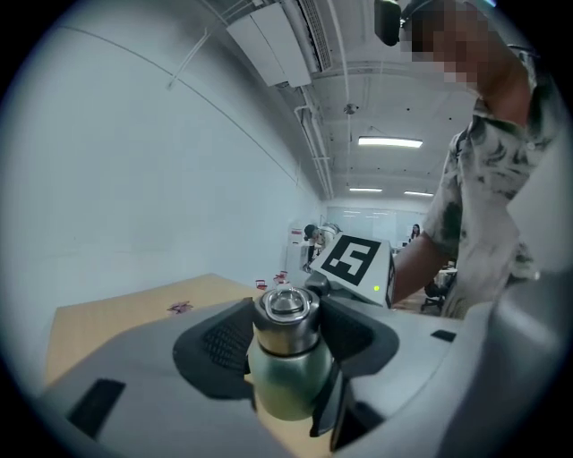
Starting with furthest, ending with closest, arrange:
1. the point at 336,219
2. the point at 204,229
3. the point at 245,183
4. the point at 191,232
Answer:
the point at 336,219 > the point at 245,183 > the point at 204,229 > the point at 191,232

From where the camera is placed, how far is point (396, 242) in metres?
4.838

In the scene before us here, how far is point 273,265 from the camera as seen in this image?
2.141m

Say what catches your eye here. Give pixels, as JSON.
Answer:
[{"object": "tall steel lid", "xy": [287, 313]}]

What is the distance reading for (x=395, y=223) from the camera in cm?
497.0

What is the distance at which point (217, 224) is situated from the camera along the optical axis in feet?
3.558

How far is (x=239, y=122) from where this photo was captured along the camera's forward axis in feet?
3.852

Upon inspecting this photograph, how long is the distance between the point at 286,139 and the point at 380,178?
4.867m

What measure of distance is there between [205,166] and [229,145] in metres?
0.381

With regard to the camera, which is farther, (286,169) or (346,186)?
(346,186)

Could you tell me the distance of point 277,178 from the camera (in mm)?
2089

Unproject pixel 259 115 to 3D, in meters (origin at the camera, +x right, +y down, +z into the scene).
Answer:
(-0.372, -1.534, 1.467)

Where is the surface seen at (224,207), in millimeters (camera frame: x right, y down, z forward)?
(-568, -202, 1149)

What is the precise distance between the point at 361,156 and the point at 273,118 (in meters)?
3.701

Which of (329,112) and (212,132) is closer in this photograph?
(212,132)

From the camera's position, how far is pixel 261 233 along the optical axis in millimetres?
1778

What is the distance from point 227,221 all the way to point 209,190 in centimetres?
32.7

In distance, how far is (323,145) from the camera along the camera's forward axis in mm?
2355
